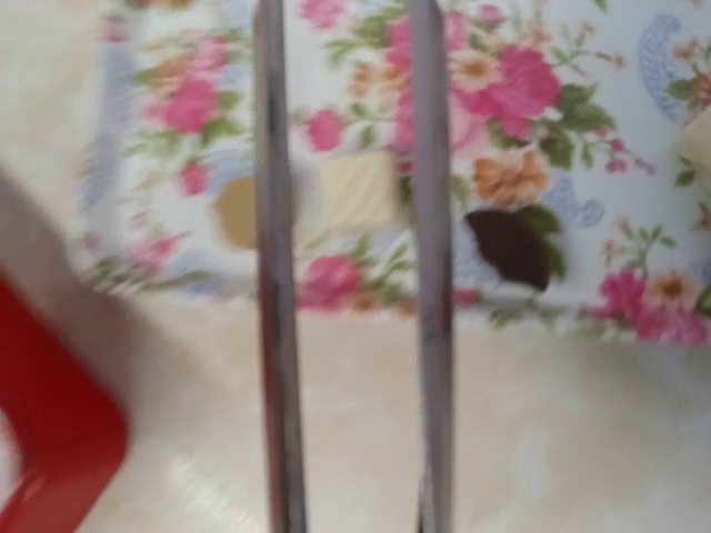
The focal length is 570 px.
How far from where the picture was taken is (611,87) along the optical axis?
17.7cm

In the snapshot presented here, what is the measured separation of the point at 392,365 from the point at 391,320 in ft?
0.05

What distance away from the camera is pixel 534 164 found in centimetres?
18.1

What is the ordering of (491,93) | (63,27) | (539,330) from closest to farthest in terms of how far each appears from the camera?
1. (539,330)
2. (491,93)
3. (63,27)

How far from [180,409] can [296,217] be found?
0.280 feet

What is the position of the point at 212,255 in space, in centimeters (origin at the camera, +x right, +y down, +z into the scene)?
(-5.1, -0.4, 20.5)

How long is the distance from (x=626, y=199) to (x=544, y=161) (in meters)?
0.03

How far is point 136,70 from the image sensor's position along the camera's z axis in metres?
0.22

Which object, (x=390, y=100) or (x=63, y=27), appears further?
(x=63, y=27)

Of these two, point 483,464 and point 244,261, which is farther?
point 244,261

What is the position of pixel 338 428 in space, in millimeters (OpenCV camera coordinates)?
(-4, 56, 193)

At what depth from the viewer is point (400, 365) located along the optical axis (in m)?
0.19

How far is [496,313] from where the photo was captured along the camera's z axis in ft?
0.56

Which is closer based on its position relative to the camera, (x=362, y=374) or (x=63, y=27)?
(x=362, y=374)

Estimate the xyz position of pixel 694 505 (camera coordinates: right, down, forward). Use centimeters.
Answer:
(11.5, 8.0, 16.4)

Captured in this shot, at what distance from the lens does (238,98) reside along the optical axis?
0.21 m

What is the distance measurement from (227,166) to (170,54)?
0.06 m

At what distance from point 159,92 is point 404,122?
10.1 cm

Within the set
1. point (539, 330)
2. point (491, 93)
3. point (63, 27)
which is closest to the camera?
point (539, 330)

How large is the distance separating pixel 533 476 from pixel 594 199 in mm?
94

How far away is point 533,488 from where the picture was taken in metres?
0.18

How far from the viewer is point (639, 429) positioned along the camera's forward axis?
171mm

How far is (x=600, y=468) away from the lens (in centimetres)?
17.3
